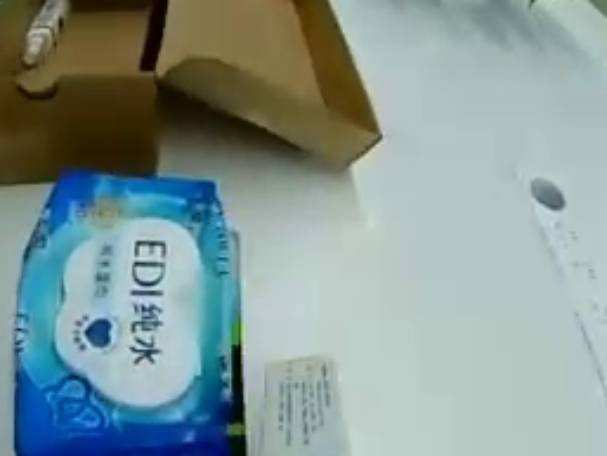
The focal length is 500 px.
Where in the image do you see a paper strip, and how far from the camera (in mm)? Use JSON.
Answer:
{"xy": [594, 317], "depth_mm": 340}

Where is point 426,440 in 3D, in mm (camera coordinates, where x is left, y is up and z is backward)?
(-70, -118, -256)

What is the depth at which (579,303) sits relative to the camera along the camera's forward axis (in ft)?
1.137

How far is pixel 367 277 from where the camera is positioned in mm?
323

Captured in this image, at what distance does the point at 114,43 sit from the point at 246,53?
170 millimetres

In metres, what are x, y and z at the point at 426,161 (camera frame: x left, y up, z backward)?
(-0.104, 0.058, -0.414)

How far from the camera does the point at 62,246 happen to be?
25.5 cm

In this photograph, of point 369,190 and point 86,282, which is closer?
point 86,282

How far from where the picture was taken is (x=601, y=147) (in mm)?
514

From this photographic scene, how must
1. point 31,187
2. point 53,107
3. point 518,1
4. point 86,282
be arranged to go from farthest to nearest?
point 518,1, point 31,187, point 53,107, point 86,282

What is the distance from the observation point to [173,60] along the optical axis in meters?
0.300

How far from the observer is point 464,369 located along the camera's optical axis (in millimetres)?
290

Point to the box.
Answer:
[81,69]

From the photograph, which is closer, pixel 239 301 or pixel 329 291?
pixel 239 301

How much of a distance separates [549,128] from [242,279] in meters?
0.400

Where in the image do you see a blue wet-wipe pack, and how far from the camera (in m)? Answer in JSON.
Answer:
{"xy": [128, 341], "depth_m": 0.225}

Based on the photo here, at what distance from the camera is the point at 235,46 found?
1.215ft

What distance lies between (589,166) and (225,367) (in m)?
0.451

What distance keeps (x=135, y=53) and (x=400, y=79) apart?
0.868ft

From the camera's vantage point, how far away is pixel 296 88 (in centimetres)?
40.0
